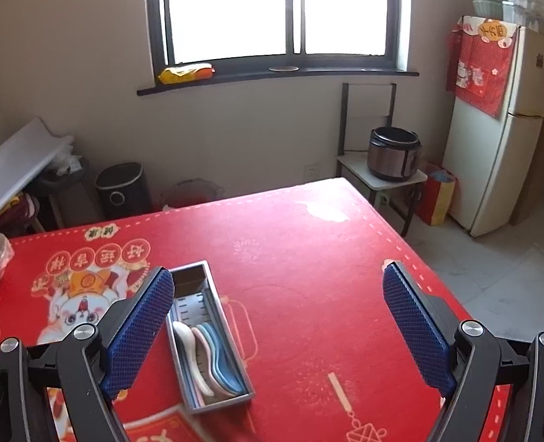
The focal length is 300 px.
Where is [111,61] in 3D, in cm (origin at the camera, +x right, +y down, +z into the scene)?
(-72.2, -69.3, 104.5)

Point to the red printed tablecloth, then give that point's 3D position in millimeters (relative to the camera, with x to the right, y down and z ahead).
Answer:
[305,258], at (69, 80, 617)

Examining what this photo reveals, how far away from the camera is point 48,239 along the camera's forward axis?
2.163 ft

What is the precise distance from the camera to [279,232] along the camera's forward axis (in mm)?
688

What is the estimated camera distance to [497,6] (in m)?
0.951

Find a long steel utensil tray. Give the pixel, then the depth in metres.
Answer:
(198,340), 0.462 metres

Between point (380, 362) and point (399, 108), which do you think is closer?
point (380, 362)

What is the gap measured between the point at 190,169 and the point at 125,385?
4.815 ft

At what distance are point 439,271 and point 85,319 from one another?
1.658m

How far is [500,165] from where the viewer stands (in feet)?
4.307

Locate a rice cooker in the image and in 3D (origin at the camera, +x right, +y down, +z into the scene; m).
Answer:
[394, 153], at (0.583, -0.315, 1.308)

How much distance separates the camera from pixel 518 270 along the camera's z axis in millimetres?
1399

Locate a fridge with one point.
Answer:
(497, 124)

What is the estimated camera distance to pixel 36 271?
1.848 ft

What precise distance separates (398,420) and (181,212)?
2.207ft

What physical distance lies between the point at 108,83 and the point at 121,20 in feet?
0.985

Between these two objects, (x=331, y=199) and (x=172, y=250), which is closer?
(x=172, y=250)

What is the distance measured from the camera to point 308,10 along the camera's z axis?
1.269 m

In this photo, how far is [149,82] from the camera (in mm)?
1157

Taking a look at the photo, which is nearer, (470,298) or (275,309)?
(275,309)

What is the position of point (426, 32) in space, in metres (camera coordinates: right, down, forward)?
(0.942, -1.113, 1.353)
